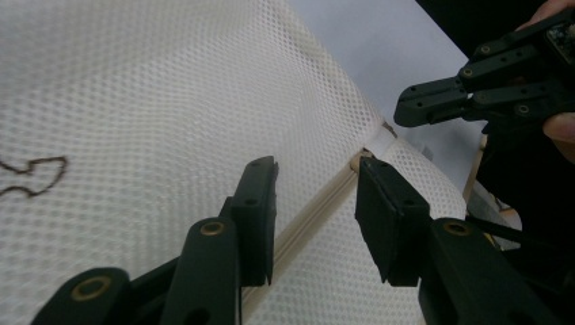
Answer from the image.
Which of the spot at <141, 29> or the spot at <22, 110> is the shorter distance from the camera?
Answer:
The spot at <22, 110> is closer.
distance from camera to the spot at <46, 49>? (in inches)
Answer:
About 5.0 in from the camera.
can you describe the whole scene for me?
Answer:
white textured mesh material fills most of the view, with a beige strip running diagonally across it and a thin brown squiggle at the left. two black gripper fingers come up from the bottom, and another dark jointed tool sticks in from the upper right with a bit of someone's fingers showing beside it. the area behind it on the right is mostly dark.
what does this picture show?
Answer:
a close-up of white mesh fabric with a pale strip running across it, seen past the dark jaws of a gripper.
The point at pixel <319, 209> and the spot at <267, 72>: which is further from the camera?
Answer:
That's the spot at <267, 72>.
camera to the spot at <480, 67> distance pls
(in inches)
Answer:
Roughly 7.2 in.
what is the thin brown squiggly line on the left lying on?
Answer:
it's on the white mesh fabric.
